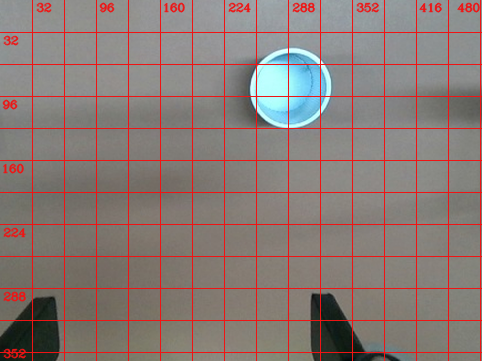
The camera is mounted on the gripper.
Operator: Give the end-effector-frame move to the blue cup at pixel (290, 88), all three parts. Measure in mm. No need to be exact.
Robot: Right: 117 millimetres / up: 89 millimetres / forward: 420 millimetres
